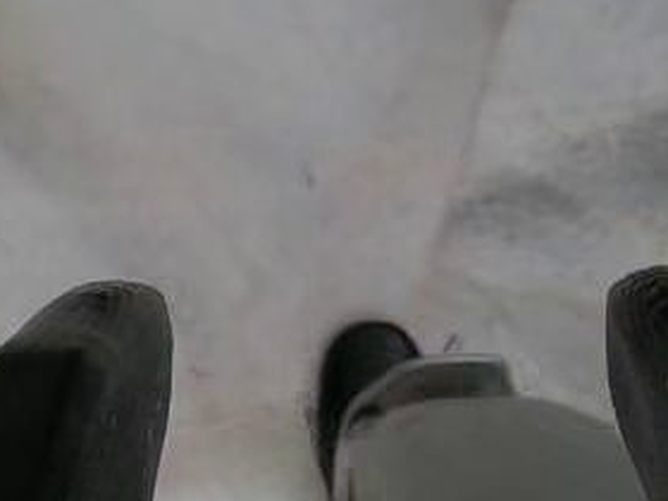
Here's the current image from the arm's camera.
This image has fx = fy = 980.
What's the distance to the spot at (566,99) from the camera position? 63.5 cm from the camera.
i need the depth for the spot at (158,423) Its depth is about 10.3 cm.
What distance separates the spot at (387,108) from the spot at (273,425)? I get 21.9 cm.
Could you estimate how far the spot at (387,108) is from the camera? 63.1 cm or so.
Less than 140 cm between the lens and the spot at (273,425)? yes
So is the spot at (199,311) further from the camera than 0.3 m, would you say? yes
